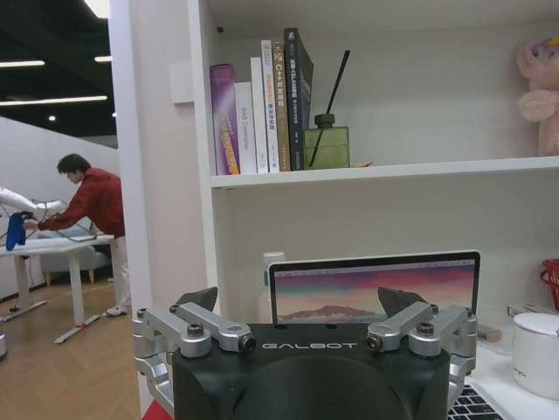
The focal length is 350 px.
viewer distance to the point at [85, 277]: 4751 millimeters.
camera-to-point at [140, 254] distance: 825 millimeters.
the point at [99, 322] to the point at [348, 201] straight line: 3035 millimeters.
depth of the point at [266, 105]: 617 millimeters.
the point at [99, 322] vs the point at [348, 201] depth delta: 2244 millimeters.
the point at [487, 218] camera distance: 818 millimeters.
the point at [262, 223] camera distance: 818 millimeters.
